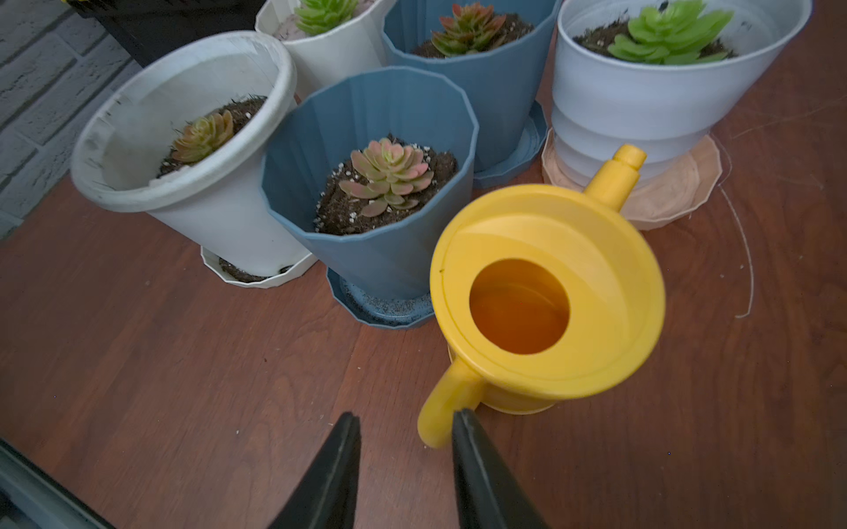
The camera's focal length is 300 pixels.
Along the approach direction, how far is the can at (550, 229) past the fingertips? Report lengths in millimetres. -> 71
Is the target, the can, left or right of where the fingers are? -> right
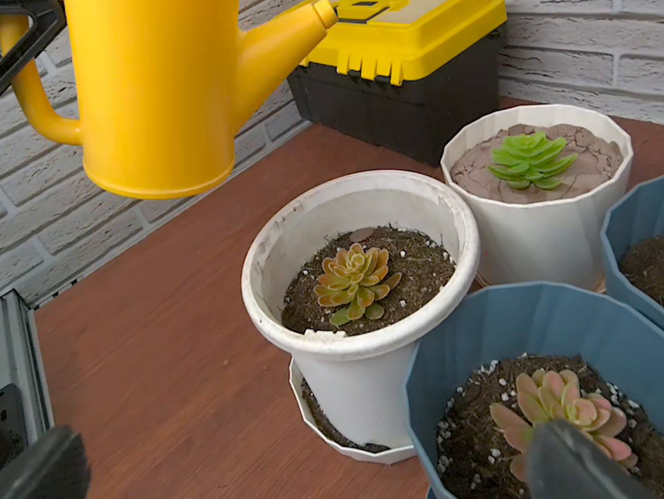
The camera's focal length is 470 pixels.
Along the approach direction, how far is the white pot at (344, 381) past the fingertips? Report lengths in millimetres. -> 155
Is the target, the watering can, left or right of where the fingers are? -> left
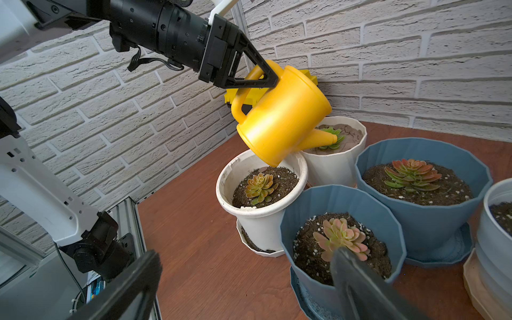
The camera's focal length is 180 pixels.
Along the approach direction, how far is the ribbed white pot at (332, 166) past the fingertips? Report lengths in millimetres. -> 235
Is the target, the succulent, left or right of where the fingers are? -> right
